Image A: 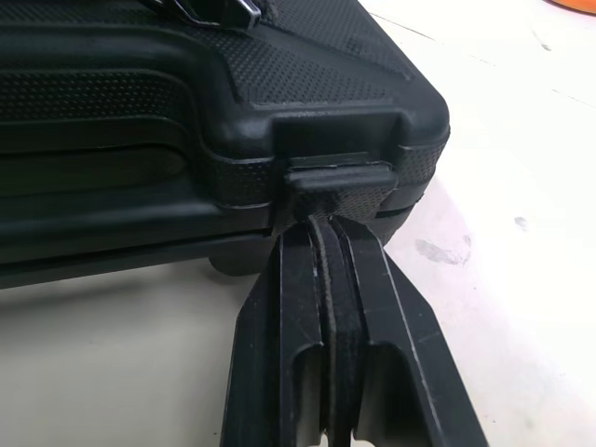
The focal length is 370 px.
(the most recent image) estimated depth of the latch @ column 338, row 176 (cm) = 9.3
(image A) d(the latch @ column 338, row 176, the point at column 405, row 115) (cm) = 2.4
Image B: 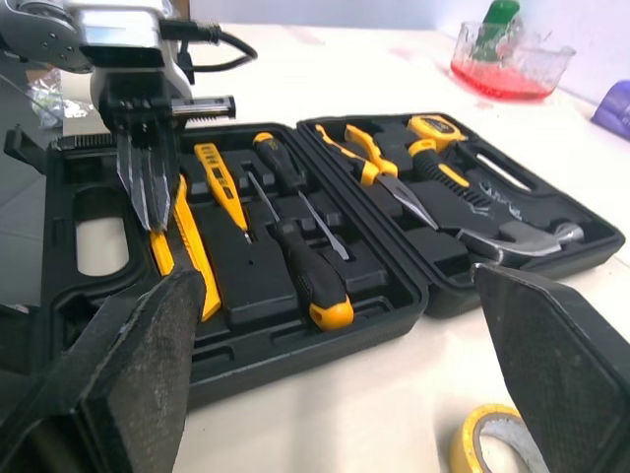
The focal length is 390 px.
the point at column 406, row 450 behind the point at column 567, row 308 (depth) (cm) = 10.4
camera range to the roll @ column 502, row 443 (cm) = 17.8
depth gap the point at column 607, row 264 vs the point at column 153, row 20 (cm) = 8.0
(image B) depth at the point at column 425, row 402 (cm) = 19.3
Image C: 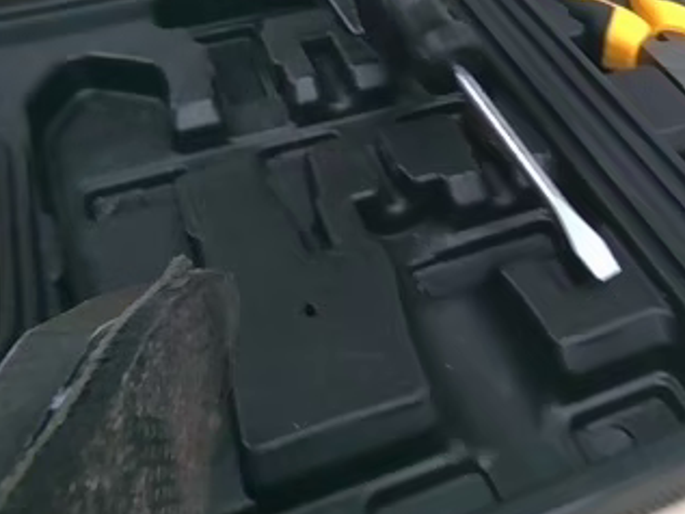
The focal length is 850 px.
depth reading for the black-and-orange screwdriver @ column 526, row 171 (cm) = 21.6
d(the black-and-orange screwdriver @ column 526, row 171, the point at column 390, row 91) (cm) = 5.7
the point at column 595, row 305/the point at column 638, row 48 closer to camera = point at column 595, row 305
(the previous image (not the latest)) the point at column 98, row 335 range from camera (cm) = 6.3
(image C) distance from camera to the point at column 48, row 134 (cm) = 25.8
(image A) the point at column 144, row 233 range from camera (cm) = 8.7
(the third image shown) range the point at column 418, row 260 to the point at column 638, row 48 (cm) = 10.3
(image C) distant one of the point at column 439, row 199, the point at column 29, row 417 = point at column 439, row 199
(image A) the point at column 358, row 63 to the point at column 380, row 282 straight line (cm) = 6.6
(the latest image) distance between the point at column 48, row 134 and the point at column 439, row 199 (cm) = 11.7
